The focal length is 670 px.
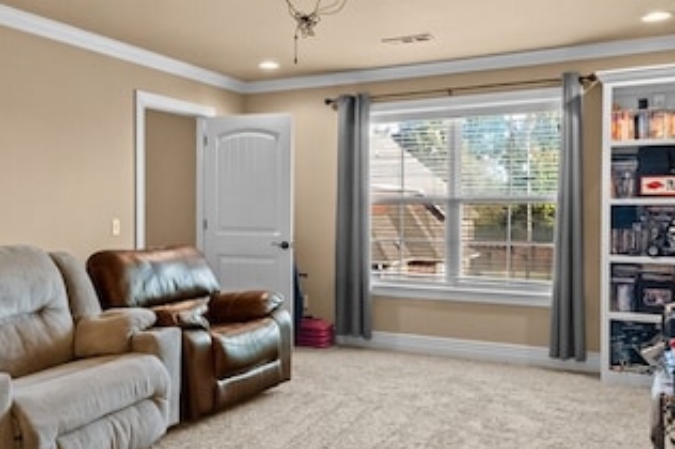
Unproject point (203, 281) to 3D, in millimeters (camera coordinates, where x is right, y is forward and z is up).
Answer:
(-991, 4898, -426)

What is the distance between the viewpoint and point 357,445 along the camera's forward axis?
3.42 m

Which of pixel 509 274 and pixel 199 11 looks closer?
pixel 199 11

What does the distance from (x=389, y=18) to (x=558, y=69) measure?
164 cm

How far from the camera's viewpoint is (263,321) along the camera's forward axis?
4.36 metres

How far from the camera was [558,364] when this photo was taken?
5.19 meters

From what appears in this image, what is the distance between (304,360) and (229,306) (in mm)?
1115

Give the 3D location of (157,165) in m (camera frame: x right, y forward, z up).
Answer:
(-1.78, 6.56, 0.57)

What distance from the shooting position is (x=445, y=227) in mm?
5812

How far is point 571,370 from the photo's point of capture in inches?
202

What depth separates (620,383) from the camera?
4.73 meters

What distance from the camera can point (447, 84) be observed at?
5700 mm

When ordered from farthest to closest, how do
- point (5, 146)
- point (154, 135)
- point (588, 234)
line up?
point (154, 135), point (588, 234), point (5, 146)

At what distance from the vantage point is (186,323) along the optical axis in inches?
150

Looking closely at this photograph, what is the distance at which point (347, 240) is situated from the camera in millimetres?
5955

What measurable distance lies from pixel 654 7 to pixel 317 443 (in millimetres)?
3293

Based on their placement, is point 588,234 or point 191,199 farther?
point 191,199

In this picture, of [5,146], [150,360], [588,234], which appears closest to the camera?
[150,360]

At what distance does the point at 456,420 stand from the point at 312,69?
3.42 metres

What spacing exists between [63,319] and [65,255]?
48 cm

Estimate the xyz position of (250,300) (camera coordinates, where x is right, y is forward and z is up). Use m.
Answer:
(-0.60, 4.55, -0.53)

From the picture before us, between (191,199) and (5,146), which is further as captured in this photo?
(191,199)

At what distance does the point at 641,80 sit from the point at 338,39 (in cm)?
213
